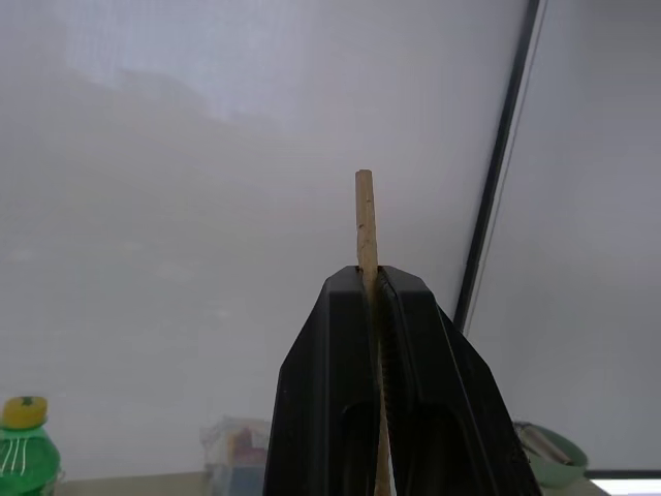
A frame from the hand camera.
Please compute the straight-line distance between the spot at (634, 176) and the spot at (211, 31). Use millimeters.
813
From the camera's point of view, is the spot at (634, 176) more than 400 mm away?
Yes.
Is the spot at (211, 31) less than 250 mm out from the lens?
No.
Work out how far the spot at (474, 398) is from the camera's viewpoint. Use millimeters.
62
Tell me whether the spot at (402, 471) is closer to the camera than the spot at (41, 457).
Yes.
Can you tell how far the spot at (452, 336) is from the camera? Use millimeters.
71
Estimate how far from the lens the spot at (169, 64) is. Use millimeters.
532
